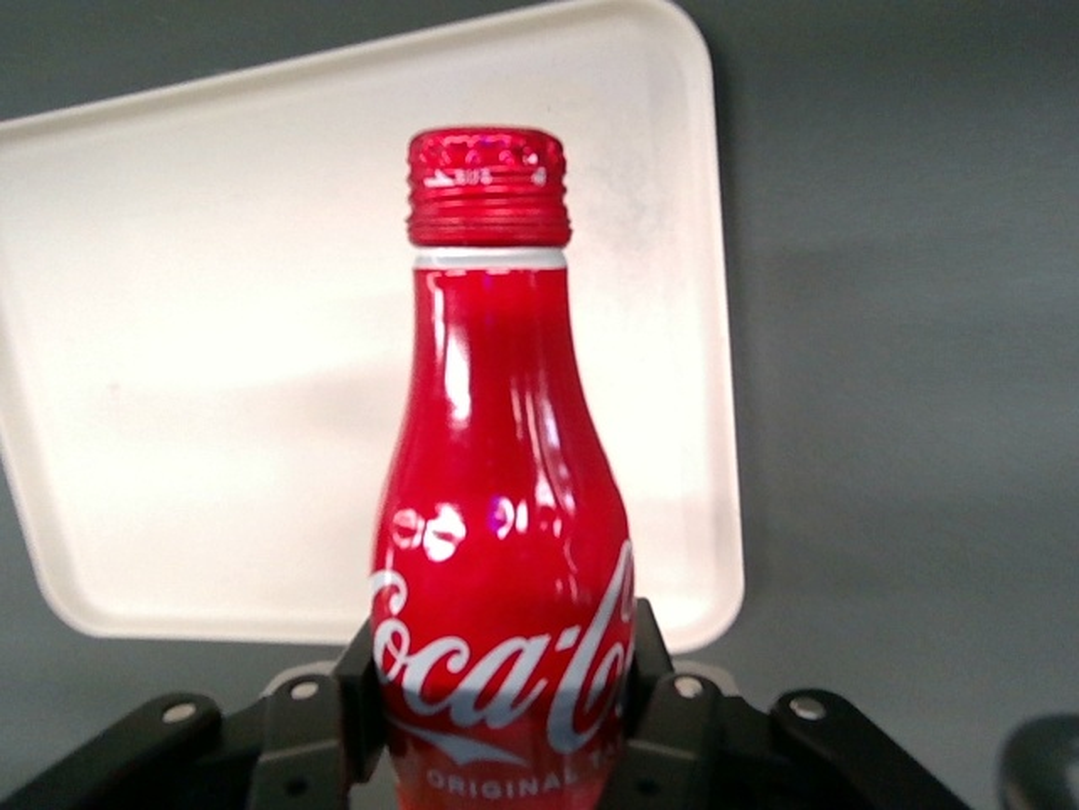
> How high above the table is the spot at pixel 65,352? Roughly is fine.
0.00 m
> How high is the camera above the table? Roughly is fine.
0.28 m
